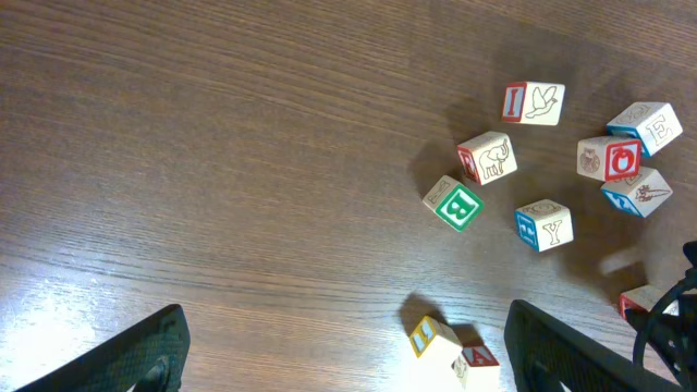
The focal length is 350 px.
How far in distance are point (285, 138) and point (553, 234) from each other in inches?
9.07

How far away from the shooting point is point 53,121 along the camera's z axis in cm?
25.5

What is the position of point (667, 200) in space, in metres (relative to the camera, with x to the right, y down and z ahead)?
(0.297, 0.004, 0.328)

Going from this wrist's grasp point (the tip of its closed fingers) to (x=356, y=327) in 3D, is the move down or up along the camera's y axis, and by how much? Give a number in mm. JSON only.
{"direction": "down", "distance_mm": 87}

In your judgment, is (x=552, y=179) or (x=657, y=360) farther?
(x=657, y=360)

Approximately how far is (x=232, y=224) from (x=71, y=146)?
0.426 ft

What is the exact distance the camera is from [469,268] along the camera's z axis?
0.323m

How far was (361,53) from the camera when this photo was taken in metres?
0.266

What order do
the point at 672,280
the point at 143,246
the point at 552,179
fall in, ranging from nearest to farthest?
1. the point at 143,246
2. the point at 552,179
3. the point at 672,280

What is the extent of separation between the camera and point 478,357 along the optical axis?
0.327m

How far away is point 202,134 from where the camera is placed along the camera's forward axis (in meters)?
0.268

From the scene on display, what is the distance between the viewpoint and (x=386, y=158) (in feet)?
0.947

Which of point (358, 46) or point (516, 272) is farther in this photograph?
point (516, 272)

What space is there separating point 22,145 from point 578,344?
13.71 inches

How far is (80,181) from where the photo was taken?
0.267 meters

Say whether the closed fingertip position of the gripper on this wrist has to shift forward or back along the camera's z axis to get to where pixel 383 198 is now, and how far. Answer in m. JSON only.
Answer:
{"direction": "forward", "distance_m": 0.202}

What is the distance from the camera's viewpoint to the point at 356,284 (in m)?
0.315

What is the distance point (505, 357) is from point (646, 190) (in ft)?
0.658

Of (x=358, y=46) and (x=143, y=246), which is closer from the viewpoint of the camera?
(x=358, y=46)

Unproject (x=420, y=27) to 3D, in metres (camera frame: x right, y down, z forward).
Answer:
(0.053, -0.128, 0.266)

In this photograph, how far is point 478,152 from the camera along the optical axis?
262 millimetres

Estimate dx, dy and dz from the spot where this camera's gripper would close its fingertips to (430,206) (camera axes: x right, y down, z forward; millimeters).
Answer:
(65, -26, 187)

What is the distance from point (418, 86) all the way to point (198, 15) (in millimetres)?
168

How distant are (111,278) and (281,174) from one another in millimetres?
166

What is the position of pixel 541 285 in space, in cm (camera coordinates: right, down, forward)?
(18.4, 8.5, 33.7)

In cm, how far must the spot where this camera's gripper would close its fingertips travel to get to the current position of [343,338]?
25.3

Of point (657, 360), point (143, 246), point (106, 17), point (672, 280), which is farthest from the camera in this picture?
point (657, 360)
